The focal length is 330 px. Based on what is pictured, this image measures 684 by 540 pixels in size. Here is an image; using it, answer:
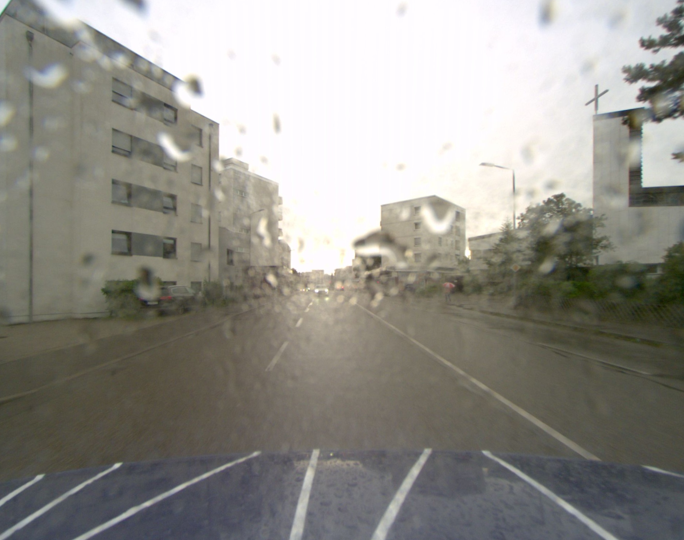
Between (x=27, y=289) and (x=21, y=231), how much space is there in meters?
2.74

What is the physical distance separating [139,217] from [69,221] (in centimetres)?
336

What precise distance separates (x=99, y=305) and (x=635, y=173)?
44.3 meters

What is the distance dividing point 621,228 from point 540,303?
2257cm

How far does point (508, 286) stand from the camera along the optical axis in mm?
37890

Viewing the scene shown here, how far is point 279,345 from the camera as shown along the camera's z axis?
345 inches

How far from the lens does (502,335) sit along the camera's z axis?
1072cm

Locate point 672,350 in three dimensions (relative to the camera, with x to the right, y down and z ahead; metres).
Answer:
(8.35, 2.07, 9.01)

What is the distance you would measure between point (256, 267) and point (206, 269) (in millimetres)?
16840

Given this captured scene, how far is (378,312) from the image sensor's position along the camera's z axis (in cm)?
1761

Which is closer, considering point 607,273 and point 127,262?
point 607,273

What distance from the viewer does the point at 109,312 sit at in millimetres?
15386

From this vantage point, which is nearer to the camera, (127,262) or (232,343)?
(232,343)

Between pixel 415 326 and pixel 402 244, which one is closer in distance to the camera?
pixel 415 326

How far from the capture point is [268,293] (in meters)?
40.7

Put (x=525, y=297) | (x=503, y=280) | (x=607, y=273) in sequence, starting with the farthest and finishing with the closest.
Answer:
1. (x=503, y=280)
2. (x=525, y=297)
3. (x=607, y=273)

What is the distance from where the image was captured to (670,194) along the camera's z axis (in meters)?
31.7

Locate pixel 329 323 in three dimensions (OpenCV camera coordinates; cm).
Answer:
(-58, 214, 1309)

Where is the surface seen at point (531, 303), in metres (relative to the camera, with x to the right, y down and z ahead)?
(10.19, 1.88, 18.81)

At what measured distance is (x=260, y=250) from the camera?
50906 mm

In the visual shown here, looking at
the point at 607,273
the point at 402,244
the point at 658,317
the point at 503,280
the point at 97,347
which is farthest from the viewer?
the point at 402,244

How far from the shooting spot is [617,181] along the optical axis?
1328 inches

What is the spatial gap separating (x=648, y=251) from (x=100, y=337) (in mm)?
41743
